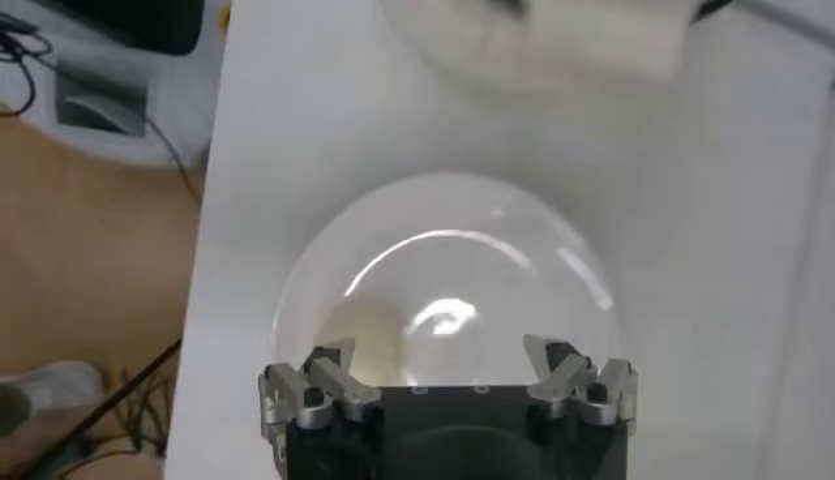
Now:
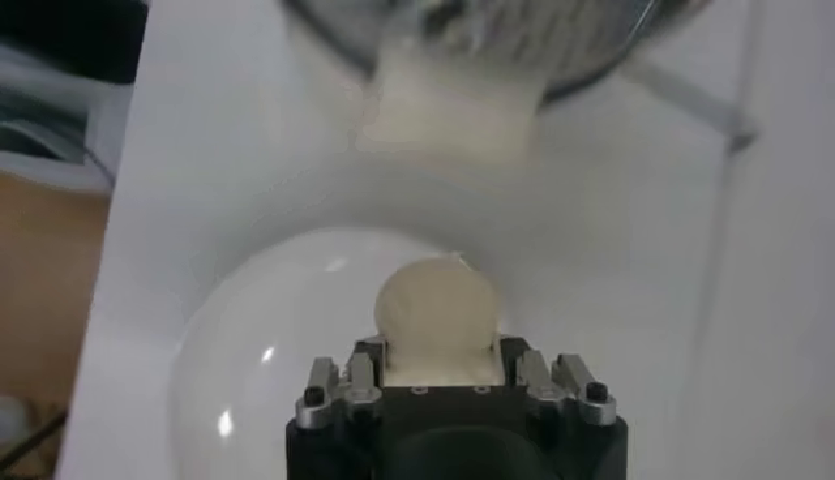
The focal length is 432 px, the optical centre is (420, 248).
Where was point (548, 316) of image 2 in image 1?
[639, 262]
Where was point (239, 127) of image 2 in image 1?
[330, 75]
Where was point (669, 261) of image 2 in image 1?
[764, 205]
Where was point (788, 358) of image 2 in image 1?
out of view
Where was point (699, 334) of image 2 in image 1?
[795, 281]
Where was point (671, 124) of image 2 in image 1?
[769, 60]
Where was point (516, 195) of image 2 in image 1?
[606, 139]
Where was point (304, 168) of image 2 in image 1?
[394, 116]
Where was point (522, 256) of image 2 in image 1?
[612, 202]
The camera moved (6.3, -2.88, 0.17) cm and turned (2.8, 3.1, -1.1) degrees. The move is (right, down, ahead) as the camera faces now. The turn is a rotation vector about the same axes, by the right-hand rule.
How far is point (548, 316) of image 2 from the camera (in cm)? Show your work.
In image 1: (639, 262)
Lens distortion: small
Without the rotation = (639, 262) rotated by (-2.8, -3.1, 1.1) degrees = (610, 286)
Disparity in x = 610 - 548 = 62 px
Pixels from centre = 610 - 420 = 190 px
Depth = (focal length * move right - pixels from centre * move ahead) / disparity = (432 * 6.3 - 190 * 0.17) / 62 = (2721.6 - 32.3) / 62 = 2689.3 / 62 = 43.4 cm
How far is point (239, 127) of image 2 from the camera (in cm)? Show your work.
In image 1: (330, 75)
Lens distortion: small
Without the rotation = (330, 75) rotated by (-2.8, -3.1, 1.1) degrees = (310, 95)
Disparity in x = 310 - 239 = 71 px
Pixels from centre = 310 - 420 = -110 px
Depth = (focal length * move right - pixels from centre * move ahead) / disparity = (432 * 6.3 - (-110) * 0.17) / 71 = (2721.6 - (-18.7)) / 71 = 2740.3 / 71 = 38.6 cm
